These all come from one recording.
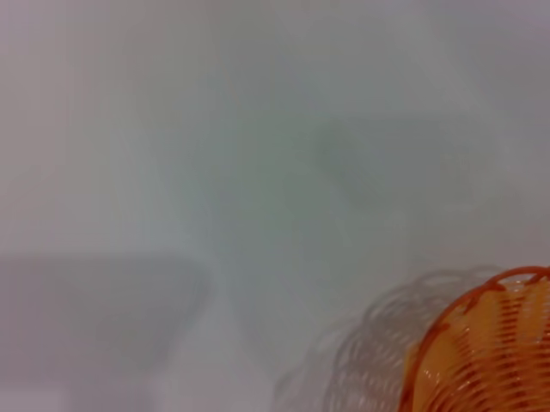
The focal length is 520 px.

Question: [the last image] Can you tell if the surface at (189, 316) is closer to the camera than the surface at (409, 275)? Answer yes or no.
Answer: yes

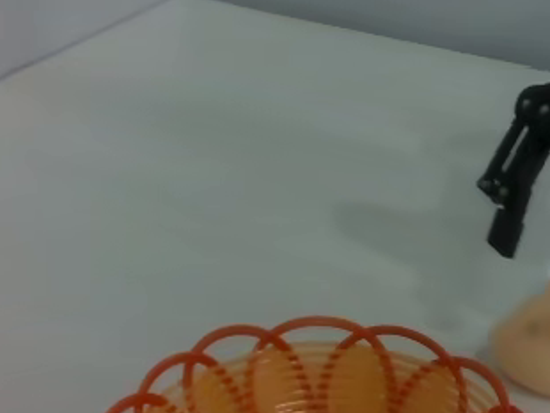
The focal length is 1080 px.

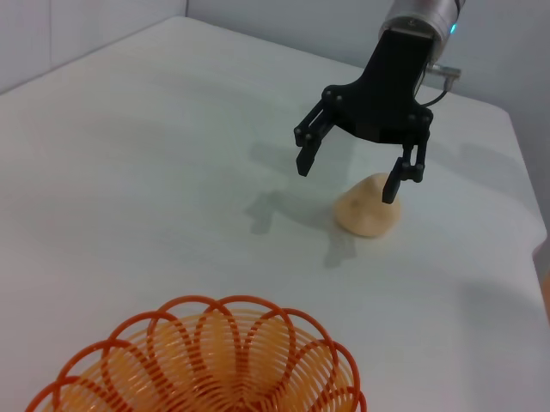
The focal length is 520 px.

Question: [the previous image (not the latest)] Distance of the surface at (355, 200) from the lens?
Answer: The surface at (355, 200) sits about 646 millimetres away.

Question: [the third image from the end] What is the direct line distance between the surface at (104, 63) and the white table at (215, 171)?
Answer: Roughly 79 millimetres.

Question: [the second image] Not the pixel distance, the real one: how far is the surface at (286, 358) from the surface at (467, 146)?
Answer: Roughly 362 millimetres in a straight line.

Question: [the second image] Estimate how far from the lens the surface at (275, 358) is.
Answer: I'd say 431 millimetres.

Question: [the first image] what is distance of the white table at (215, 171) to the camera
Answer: It's roughly 259 millimetres from the lens.

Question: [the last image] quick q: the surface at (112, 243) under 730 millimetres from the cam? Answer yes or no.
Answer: yes

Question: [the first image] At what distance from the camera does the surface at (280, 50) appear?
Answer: Roughly 300 millimetres from the viewpoint.

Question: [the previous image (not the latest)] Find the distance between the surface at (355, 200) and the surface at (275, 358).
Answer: Around 229 millimetres.

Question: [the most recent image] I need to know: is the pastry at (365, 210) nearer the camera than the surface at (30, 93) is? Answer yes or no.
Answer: yes

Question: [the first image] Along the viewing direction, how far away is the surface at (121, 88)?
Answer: Maybe 263 millimetres.

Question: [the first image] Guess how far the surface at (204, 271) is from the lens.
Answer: The depth is 238 millimetres.

